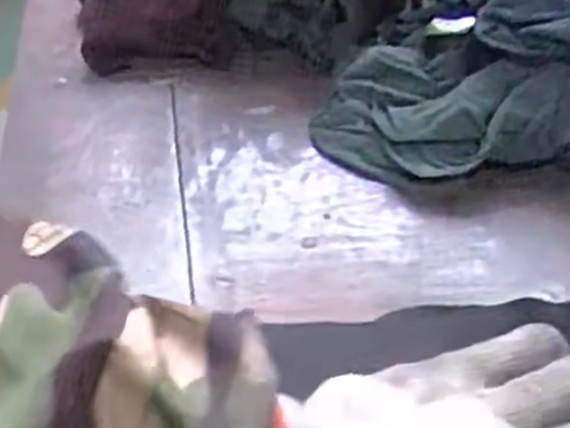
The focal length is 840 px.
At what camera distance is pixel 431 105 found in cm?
48.9

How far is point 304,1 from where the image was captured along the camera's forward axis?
22.23 inches

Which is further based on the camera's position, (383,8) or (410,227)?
(383,8)

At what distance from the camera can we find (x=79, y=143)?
52.4 cm

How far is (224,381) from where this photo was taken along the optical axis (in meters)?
0.258

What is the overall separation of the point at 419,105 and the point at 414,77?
0.025 metres

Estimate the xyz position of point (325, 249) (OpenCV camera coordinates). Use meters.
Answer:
(0.021, 0.018, 0.441)

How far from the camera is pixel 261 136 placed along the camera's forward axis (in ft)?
1.684

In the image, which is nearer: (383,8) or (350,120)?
(350,120)

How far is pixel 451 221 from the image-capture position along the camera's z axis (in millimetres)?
456

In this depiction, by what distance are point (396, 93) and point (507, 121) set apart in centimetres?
6.8

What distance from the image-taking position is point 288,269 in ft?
1.414

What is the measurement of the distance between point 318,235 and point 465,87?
128mm

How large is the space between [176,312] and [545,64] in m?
0.302

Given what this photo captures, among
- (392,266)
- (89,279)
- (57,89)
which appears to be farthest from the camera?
(57,89)

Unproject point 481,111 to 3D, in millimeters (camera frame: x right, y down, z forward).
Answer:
(113, -59, 478)

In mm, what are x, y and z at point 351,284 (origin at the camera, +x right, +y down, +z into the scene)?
(33, 35, 423)

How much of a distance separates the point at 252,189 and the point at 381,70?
0.382 feet

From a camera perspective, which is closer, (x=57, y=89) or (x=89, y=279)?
(x=89, y=279)

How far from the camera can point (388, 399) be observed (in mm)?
313

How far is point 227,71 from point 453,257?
0.214m

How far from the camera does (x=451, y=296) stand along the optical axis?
41.8cm

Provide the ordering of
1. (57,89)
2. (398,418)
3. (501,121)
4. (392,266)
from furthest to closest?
(57,89)
(501,121)
(392,266)
(398,418)
